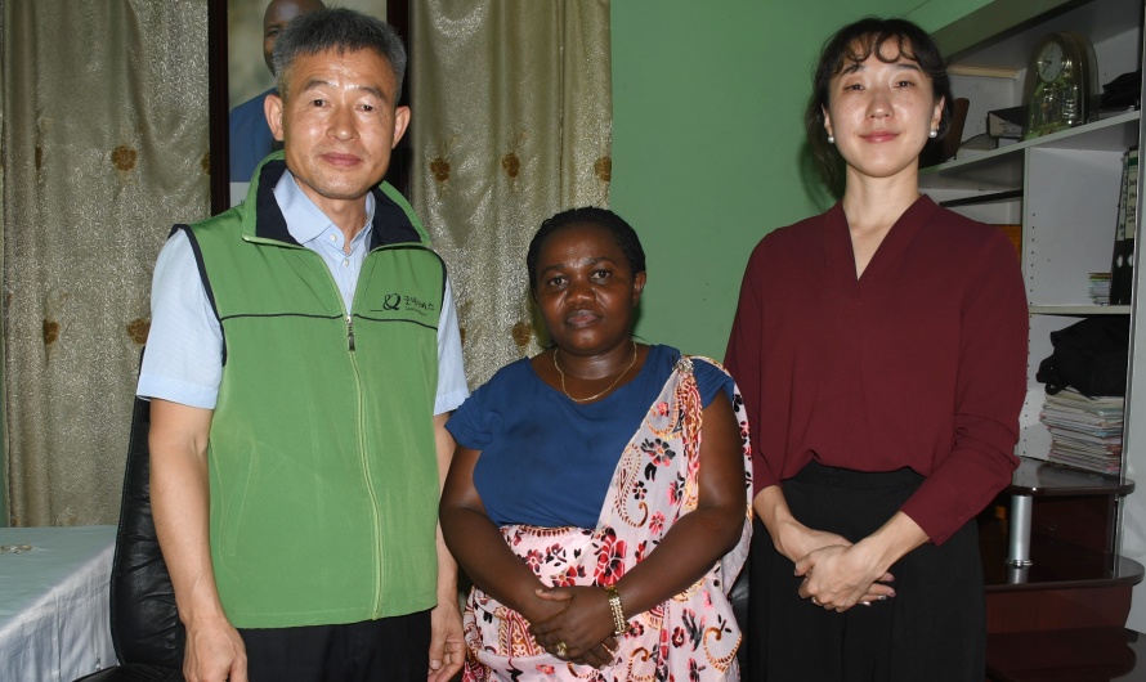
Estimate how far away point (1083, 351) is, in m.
2.303
